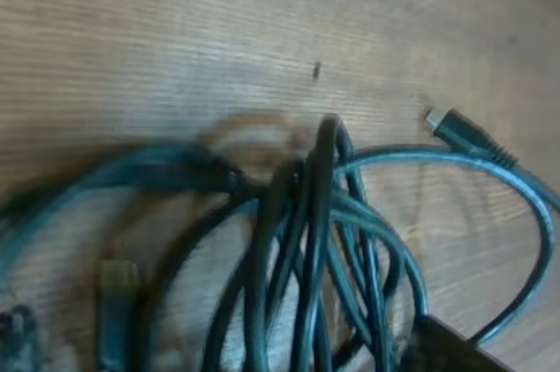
- Moving forward 30 cm along where it's aimed, does the hand stay short of the small plug near x=452, y=126?
- No.
- In image terms, is the small plug near x=452, y=126 left of the end effector?
- No.
